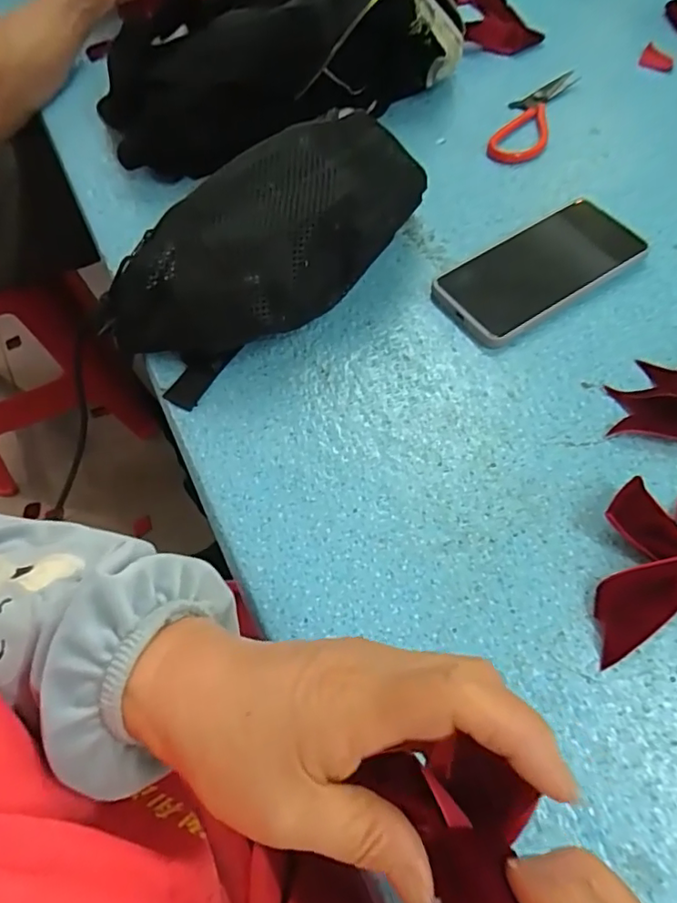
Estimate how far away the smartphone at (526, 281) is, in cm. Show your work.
Opposite edges: (455, 322), (615, 219)
Real size across the view: about 14.8 cm
Size in pixels = sqrt((615 - 455)^2 + (322 - 219)^2) = 190 px
Focal length: about 560 px
Depth = focal length * real size / size in pixels = 560 * 14.8 / 190 = 43.6 cm
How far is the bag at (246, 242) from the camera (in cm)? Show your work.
Opposite edges: (128, 354), (395, 136)
Real size across the view: about 25.3 cm
Size in pixels = sqrt((395 - 128)^2 + (354 - 136)^2) = 345 px
Depth = focal length * real size / size in pixels = 560 * 25.3 / 345 = 41.1 cm
